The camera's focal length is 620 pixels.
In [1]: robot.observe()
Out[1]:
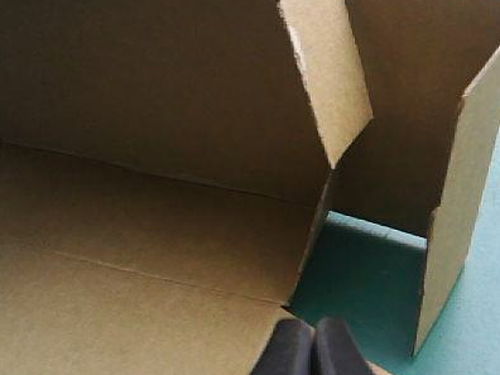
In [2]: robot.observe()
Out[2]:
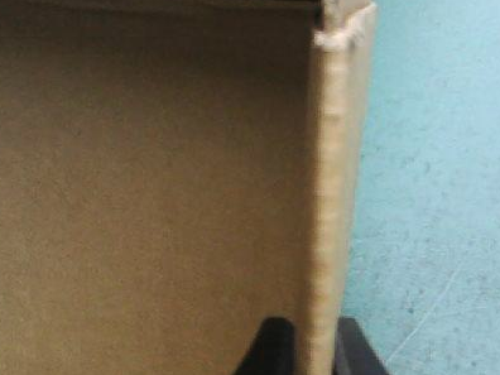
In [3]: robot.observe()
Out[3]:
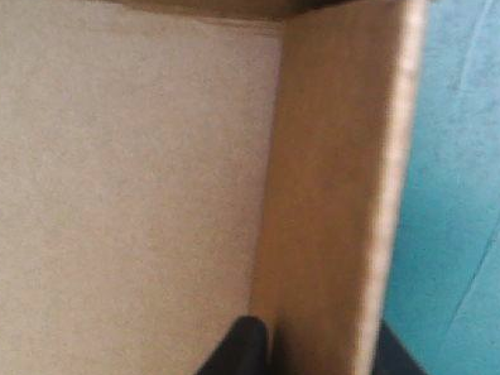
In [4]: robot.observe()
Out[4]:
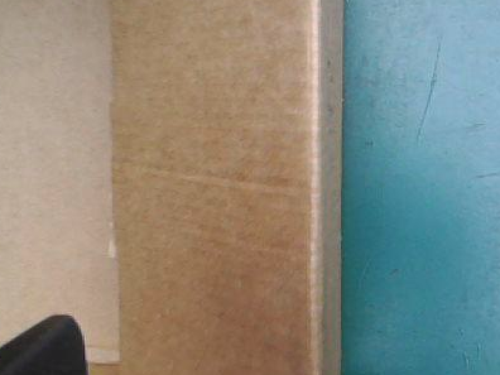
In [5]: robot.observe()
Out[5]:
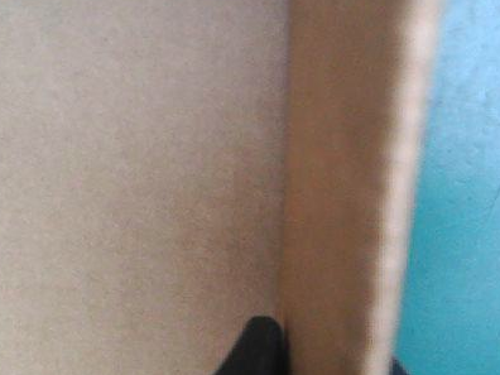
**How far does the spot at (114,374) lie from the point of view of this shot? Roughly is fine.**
It's 17 centimetres away.

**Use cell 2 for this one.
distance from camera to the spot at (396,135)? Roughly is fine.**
Around 30 centimetres.

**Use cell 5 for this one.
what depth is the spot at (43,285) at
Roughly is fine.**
Roughly 17 centimetres from the viewpoint.

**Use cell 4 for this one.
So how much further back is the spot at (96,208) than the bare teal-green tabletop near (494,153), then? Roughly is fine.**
Around 4 centimetres deeper.

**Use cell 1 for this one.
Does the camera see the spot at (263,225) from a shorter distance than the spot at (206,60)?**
No

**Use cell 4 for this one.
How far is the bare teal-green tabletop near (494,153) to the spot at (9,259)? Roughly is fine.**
Around 22 centimetres, point to point.

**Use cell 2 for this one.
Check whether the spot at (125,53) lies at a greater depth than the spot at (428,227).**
No

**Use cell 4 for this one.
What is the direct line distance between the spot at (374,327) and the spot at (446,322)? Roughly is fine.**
approx 3 centimetres

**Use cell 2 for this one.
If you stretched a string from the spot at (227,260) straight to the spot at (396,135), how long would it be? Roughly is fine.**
They're about 14 centimetres apart.

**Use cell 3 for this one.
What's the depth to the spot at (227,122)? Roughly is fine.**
It's 17 centimetres away.

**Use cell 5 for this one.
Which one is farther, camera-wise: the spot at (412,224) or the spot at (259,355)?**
The spot at (412,224) is further away.

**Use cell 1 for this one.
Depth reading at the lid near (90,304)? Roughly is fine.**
About 38 centimetres from the camera.

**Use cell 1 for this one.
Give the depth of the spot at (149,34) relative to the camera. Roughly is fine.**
The camera is 37 centimetres from the spot at (149,34).

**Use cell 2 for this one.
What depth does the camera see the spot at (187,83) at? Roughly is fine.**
I'd estimate 18 centimetres.

